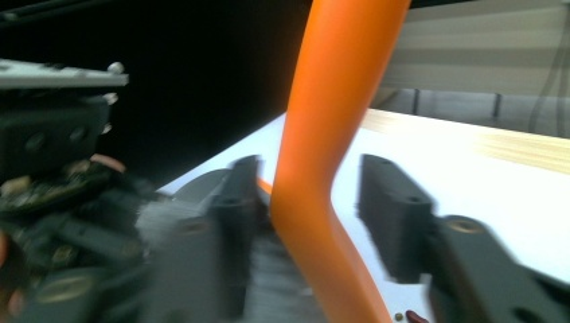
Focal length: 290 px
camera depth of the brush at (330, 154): 8 centimetres
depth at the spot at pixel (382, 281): 25 centimetres
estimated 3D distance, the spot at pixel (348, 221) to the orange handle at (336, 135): 25 centimetres
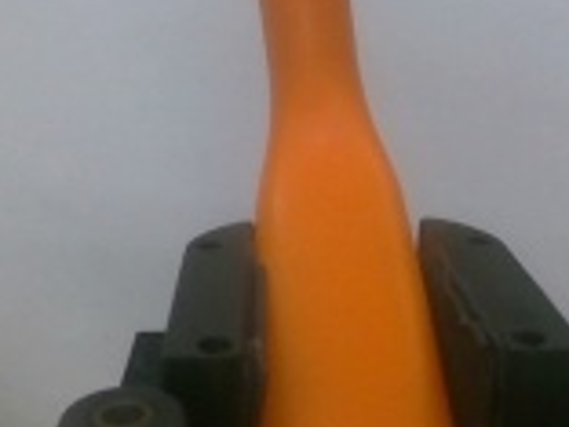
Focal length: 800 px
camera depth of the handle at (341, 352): 8 centimetres
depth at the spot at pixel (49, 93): 24 centimetres
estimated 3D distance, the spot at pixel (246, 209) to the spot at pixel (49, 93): 8 centimetres
